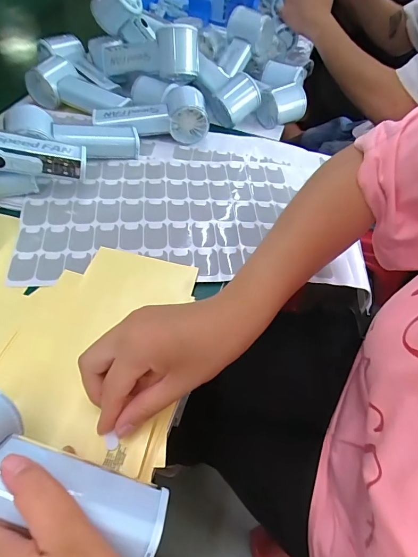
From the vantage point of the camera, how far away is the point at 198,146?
50.0 cm

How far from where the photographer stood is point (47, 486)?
7.03 inches

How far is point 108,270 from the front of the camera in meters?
0.360

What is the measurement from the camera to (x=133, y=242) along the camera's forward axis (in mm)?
391

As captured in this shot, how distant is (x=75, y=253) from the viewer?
37.6cm

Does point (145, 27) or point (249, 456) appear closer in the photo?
point (249, 456)

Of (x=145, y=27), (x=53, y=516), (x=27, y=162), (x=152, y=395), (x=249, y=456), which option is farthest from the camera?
(x=145, y=27)

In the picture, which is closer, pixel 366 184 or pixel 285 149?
pixel 366 184

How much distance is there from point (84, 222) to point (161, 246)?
91 mm

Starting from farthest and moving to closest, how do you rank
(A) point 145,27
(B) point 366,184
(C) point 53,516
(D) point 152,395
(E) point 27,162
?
(A) point 145,27
(E) point 27,162
(B) point 366,184
(D) point 152,395
(C) point 53,516

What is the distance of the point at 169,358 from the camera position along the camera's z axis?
0.231 m

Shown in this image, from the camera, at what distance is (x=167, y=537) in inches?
32.43

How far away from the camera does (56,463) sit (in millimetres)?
207

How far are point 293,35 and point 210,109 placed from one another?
318 mm

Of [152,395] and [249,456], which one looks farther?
[249,456]

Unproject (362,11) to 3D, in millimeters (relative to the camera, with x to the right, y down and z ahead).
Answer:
(308, -534, 718)

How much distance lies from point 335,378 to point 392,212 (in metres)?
0.255

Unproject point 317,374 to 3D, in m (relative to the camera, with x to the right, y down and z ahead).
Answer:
(0.147, 0.130, 0.485)

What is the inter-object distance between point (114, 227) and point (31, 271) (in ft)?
0.315

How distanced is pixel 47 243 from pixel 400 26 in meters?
0.895

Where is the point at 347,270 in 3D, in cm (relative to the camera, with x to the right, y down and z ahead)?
(15.6, -0.9, 40.4)

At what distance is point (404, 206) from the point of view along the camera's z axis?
0.994 feet

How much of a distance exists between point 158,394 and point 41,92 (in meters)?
0.511
